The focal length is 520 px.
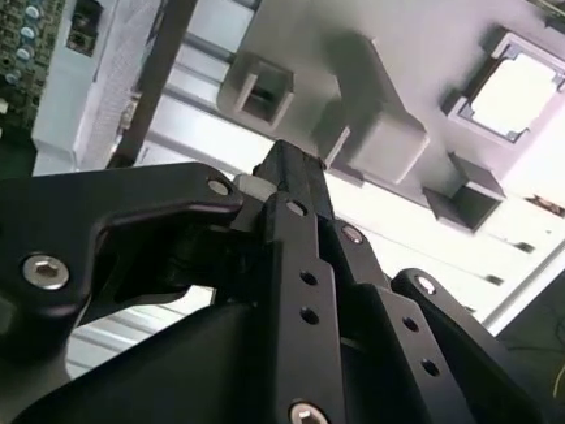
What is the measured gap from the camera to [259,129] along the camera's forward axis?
371mm

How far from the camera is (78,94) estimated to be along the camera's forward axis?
184 millimetres

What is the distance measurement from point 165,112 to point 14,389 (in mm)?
322

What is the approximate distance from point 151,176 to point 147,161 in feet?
0.982

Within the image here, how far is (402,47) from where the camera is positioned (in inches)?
13.32

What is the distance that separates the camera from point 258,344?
0.259 feet

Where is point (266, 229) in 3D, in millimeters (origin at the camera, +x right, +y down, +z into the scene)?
(-4, 4, 109)

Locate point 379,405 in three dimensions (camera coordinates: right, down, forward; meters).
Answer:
(0.015, 0.030, 0.082)

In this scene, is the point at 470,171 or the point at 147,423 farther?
the point at 470,171

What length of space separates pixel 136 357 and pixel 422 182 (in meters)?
0.352

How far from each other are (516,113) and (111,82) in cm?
26.3

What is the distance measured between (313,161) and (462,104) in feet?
0.741

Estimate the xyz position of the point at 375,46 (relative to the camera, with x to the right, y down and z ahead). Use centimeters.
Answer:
(6.1, -10.9, 33.7)

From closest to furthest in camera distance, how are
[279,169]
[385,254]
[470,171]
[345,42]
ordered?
1. [279,169]
2. [345,42]
3. [470,171]
4. [385,254]

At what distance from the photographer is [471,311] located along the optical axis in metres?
0.475

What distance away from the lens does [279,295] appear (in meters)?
0.084

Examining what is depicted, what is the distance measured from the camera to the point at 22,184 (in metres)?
0.082

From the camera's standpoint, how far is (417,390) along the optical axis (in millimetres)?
78

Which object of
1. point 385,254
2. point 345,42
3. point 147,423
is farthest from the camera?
point 385,254

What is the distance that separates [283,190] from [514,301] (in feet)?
1.333

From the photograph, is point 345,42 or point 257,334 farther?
point 345,42

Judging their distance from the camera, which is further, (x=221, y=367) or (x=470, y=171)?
(x=470, y=171)

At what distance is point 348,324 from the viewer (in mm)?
105
